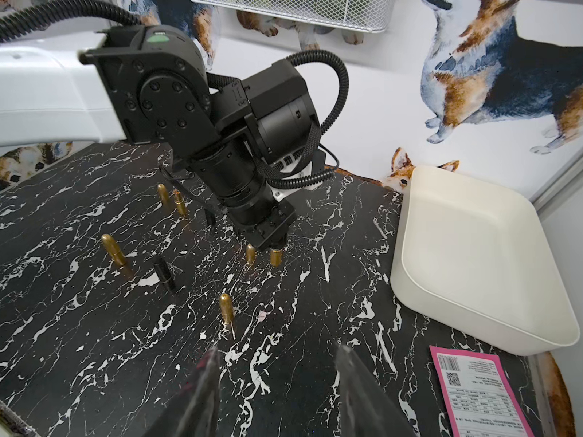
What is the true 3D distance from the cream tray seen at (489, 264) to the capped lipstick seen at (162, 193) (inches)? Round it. 29in
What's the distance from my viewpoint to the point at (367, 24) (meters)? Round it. 0.44m
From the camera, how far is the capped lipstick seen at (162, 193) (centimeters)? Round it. 56cm
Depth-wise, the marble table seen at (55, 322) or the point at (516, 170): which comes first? the marble table seen at (55, 322)
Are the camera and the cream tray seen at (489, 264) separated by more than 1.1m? no
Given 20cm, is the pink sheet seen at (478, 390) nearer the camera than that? no
